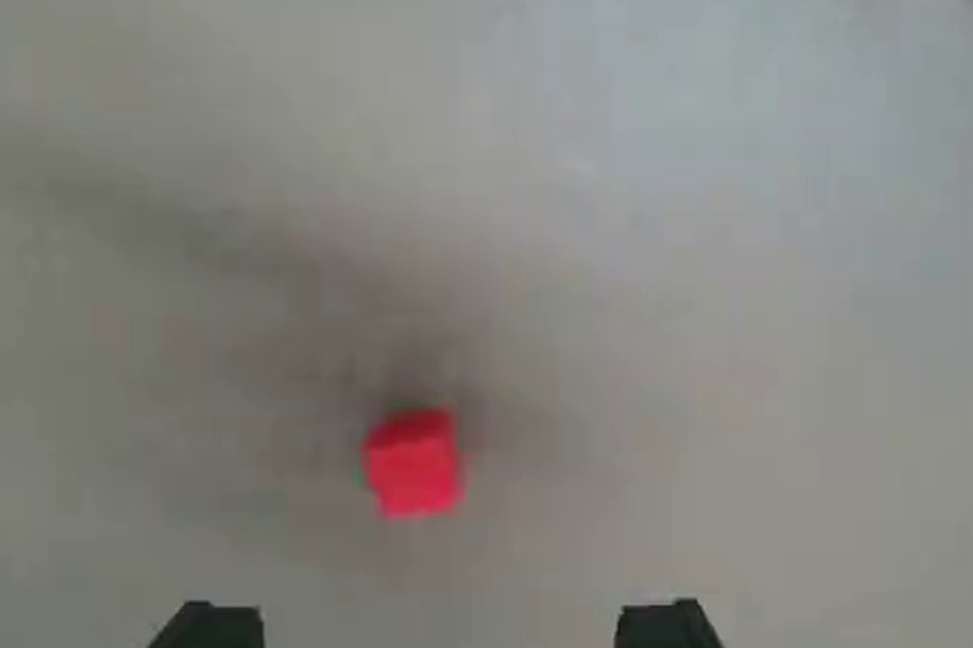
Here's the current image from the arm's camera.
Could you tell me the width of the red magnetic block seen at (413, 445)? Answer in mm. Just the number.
38
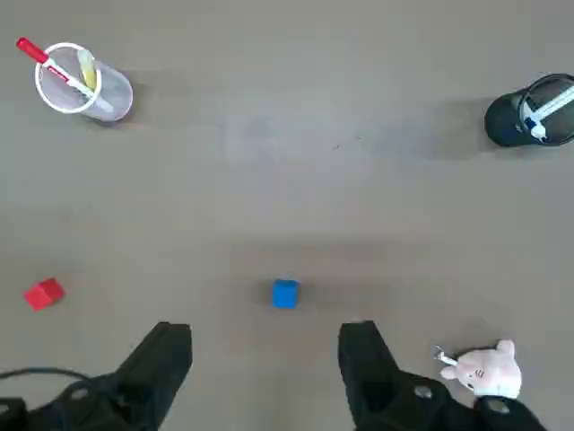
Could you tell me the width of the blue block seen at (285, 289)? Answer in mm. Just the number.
38
